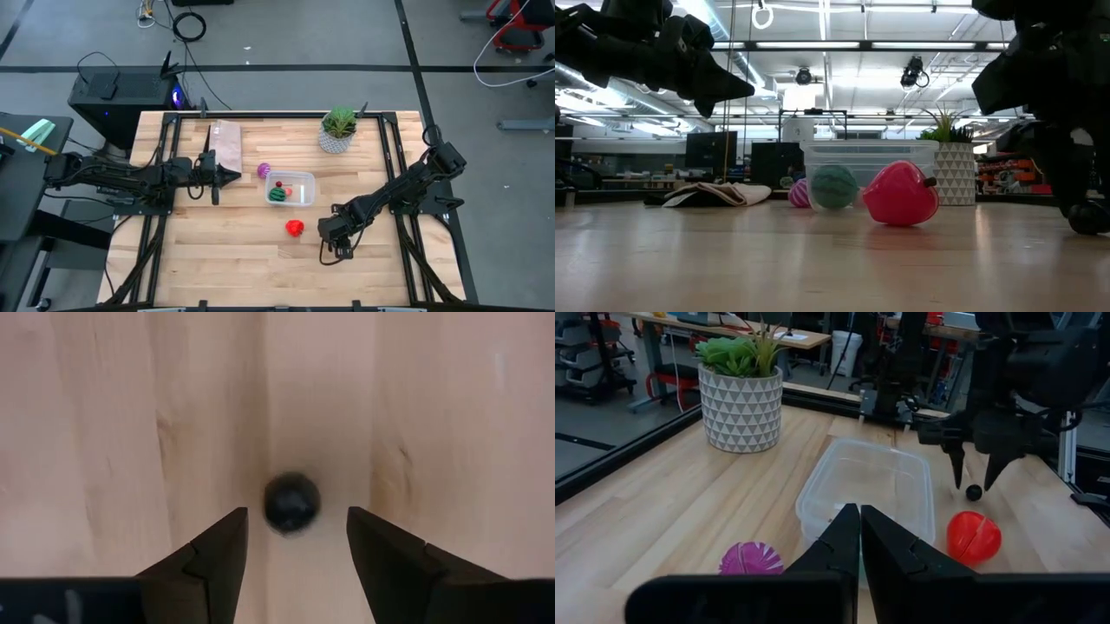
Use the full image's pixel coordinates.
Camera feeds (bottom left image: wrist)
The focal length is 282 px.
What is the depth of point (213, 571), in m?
0.063
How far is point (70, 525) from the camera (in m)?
0.137
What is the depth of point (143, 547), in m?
0.132
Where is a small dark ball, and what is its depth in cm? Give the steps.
Location: (292, 503)
Endpoints: (292, 472), (292, 533)
Size in pixels = 533 − 472 = 61 px
Physical size ≈ 2.4 cm
Distance = focal length × physical size / size in pixels = 282 × 2.4 / 61 = 11.1 cm
